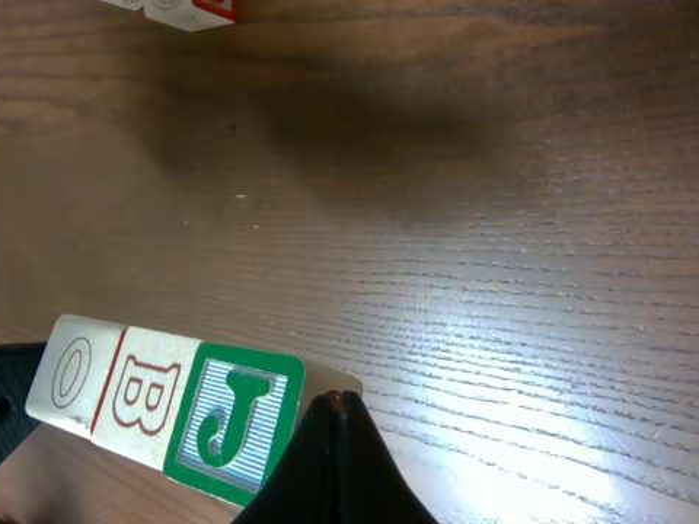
Depth reading at pixel (x=510, y=176)? Report lengths in centimeters. Answer: 18.5cm.
Tell me the distance from the viewpoint to pixel (x=53, y=275). Report lengths in centimeters. Answer: Approximately 33.9cm.
Does pixel (x=24, y=288) appear closer to the camera than pixel (x=657, y=60) in this picture? Answer: no
How far from pixel (x=248, y=117) is pixel (x=187, y=156)? Report lengths in centimeters. Answer: Just about 4.8cm.
Depth estimate for pixel (x=248, y=117), please. Report lengths in centimeters. Answer: Depth: 23.5cm.
please estimate depth for pixel (x=187, y=156)
Report lengths in centimeters. Answer: The depth is 25.8cm.
